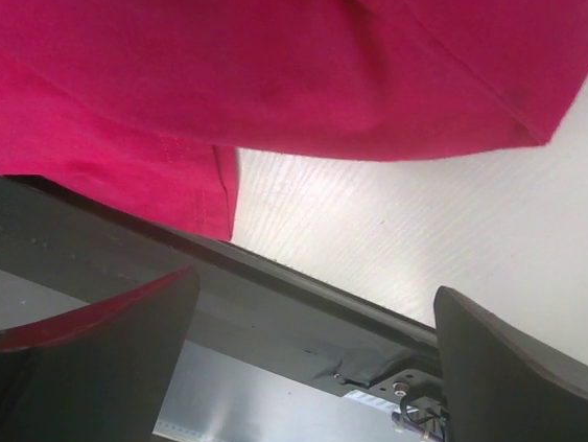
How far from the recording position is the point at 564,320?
0.265m

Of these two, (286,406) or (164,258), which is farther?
(286,406)

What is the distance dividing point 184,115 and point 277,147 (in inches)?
1.65

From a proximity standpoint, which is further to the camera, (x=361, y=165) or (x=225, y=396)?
(x=225, y=396)

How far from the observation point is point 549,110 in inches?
5.90

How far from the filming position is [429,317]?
281 mm

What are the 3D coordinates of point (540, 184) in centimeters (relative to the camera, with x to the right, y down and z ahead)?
(12.1, -1.8, 18.8)

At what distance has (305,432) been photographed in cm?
49.5

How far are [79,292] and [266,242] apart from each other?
0.169 meters

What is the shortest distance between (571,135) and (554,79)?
39 millimetres

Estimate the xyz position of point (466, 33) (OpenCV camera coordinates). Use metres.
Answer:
(0.060, -0.065, 0.136)

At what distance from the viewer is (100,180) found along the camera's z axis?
0.218 metres

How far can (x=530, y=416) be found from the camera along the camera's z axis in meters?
0.072

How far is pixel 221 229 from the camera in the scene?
23.9 cm

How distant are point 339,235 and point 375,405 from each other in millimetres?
250

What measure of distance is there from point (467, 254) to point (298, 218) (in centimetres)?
10.2

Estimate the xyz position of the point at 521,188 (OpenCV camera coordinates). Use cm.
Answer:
(11.3, -1.6, 19.2)

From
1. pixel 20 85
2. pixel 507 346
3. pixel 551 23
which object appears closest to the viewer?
pixel 507 346

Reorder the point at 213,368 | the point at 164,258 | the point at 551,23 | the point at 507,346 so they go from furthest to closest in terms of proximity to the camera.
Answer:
the point at 213,368, the point at 164,258, the point at 551,23, the point at 507,346

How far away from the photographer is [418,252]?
0.234 meters

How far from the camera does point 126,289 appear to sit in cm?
30.1

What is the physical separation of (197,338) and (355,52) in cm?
27.4
